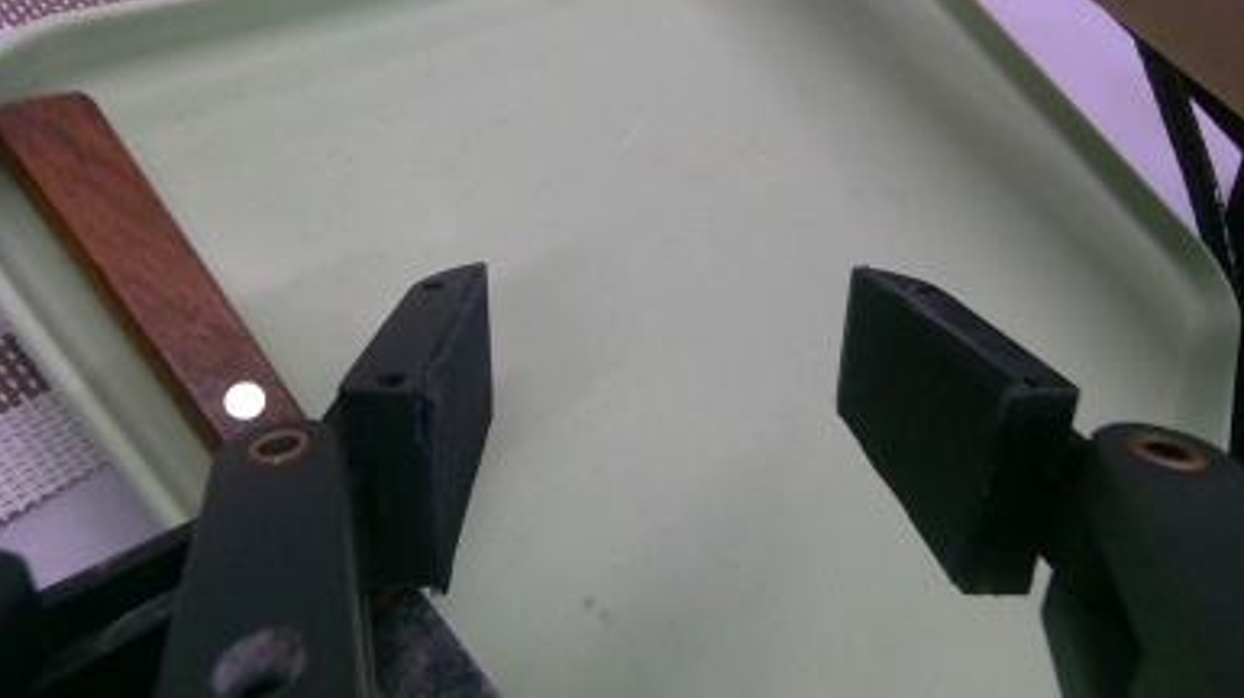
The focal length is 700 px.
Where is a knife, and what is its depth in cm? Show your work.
Location: (137, 269)
Endpoints: (28, 101), (228, 387)
Size in pixels = sqrt((228 - 28)^2 + (387 - 101)^2) = 349 px
Actual size ≈ 5.7 cm
Distance from the camera = focal length * actual size / size in pixels = 700 * 5.7 / 349 = 11.4 cm
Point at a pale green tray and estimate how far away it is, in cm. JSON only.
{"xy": [751, 117], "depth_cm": 22.1}
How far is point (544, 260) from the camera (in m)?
0.16
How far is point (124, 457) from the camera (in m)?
0.10
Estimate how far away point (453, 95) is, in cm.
16.9
